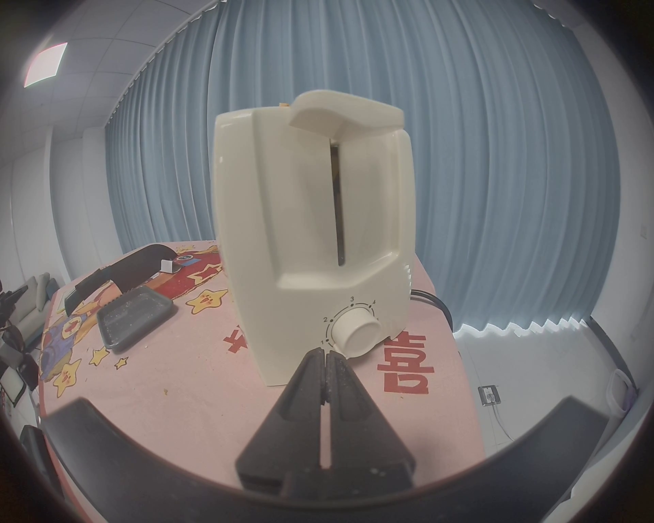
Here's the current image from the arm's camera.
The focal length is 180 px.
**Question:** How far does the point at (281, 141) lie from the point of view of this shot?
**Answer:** ~64 mm.

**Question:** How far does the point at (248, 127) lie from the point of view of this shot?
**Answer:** ~58 mm.

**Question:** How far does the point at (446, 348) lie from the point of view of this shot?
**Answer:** ~126 mm.

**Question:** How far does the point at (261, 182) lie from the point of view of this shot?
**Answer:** ~67 mm.

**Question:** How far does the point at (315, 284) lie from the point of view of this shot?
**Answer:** ~90 mm.

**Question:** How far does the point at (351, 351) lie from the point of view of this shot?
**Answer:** ~101 mm.

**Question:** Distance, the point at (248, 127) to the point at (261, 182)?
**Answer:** ~24 mm.

